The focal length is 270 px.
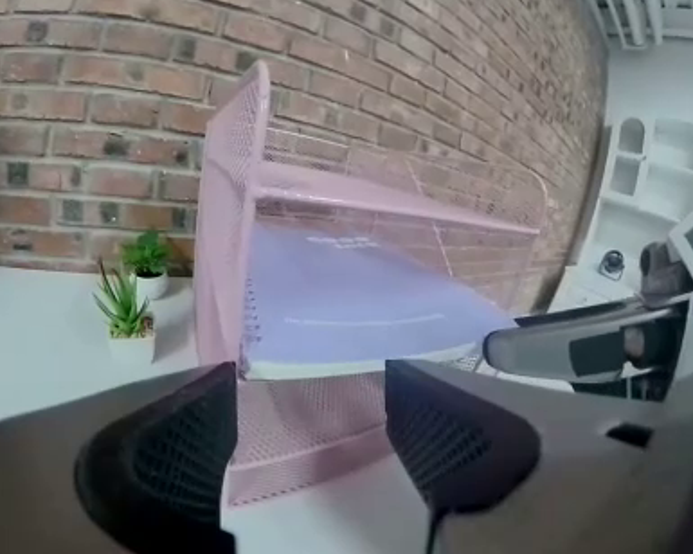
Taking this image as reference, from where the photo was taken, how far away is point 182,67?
299 mm

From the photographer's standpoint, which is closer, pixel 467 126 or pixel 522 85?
pixel 467 126

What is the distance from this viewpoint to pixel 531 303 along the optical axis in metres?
1.744

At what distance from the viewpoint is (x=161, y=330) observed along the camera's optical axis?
0.317 meters

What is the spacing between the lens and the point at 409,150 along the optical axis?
617 mm

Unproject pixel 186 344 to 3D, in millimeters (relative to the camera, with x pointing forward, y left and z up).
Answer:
(312, 202, -93)

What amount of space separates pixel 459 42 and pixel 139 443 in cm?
90.4

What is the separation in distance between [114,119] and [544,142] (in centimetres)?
150.0

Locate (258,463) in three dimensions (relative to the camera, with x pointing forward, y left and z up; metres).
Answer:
(0.143, 0.048, -0.112)

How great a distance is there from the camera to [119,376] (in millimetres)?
234

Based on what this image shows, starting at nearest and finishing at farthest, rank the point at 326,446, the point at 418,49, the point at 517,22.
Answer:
the point at 326,446 → the point at 418,49 → the point at 517,22

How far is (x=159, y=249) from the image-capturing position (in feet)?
1.176

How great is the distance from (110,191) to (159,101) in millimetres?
169

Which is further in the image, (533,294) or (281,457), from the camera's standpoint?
(533,294)

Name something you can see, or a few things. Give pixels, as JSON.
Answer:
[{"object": "notebook", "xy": [366, 301]}]

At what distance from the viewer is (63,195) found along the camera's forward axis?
282 mm

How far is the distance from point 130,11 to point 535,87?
1301 mm

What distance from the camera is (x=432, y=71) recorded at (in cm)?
54.9
